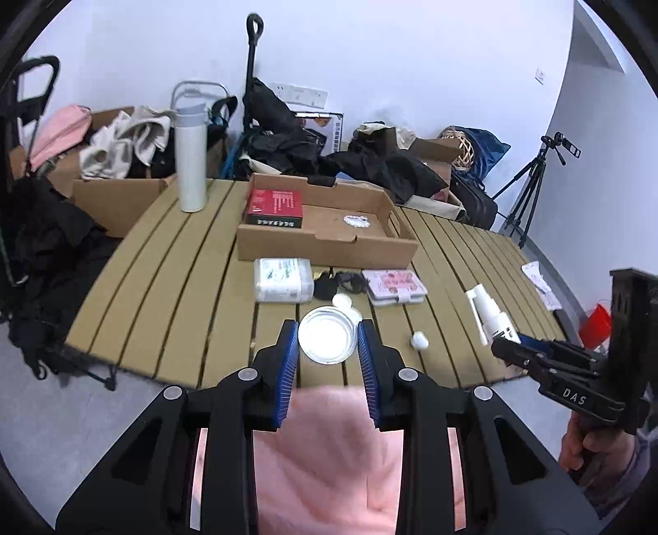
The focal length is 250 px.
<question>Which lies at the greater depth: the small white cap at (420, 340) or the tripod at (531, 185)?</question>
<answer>The tripod is further away.</answer>
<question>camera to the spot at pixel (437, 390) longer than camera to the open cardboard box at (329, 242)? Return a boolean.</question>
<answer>false</answer>
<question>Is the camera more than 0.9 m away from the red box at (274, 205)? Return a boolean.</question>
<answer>false</answer>
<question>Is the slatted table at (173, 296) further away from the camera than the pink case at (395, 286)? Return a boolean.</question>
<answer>false</answer>
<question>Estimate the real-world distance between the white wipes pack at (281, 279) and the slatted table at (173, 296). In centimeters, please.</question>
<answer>About 16.6 cm, straight-line.</answer>
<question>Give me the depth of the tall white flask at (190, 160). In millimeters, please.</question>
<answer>I'd say 405 mm.</answer>
